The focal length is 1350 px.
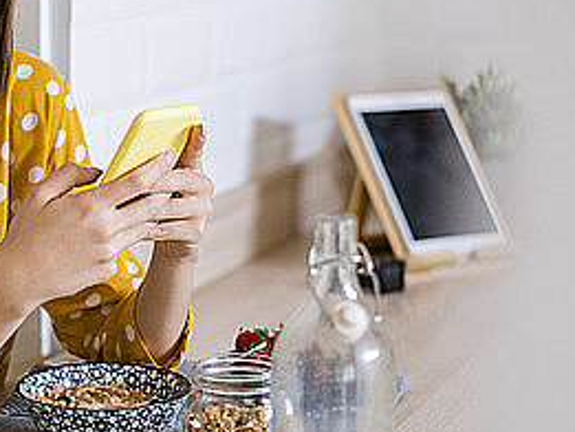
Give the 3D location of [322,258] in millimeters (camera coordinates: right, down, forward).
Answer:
(20, 25, 784)

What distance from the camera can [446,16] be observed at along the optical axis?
2088mm

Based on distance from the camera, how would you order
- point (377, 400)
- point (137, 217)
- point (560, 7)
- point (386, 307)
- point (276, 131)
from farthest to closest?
1. point (276, 131)
2. point (386, 307)
3. point (137, 217)
4. point (377, 400)
5. point (560, 7)

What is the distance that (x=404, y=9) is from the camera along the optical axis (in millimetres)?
2168

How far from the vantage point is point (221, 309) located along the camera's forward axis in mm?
1584

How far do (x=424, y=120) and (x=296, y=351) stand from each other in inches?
44.3

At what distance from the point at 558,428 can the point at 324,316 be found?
560mm

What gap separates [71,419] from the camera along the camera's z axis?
982 millimetres

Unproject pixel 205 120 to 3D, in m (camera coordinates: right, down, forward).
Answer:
(-0.10, -0.12, 1.72)

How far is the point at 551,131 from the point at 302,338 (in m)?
0.58

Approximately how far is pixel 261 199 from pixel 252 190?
37 mm

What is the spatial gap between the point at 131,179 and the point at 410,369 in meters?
0.46

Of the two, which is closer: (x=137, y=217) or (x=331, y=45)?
(x=137, y=217)

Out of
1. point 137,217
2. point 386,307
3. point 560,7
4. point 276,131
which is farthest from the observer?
point 276,131

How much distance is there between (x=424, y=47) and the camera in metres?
2.15

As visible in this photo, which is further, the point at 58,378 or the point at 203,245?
the point at 203,245

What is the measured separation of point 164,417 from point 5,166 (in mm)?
331

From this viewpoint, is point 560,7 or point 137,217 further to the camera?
point 137,217

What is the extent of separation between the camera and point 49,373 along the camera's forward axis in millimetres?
1077

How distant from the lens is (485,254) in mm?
1805

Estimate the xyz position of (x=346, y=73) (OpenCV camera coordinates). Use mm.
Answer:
(95, -228, 2172)

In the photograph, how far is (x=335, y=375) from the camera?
2.64ft

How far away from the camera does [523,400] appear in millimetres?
245
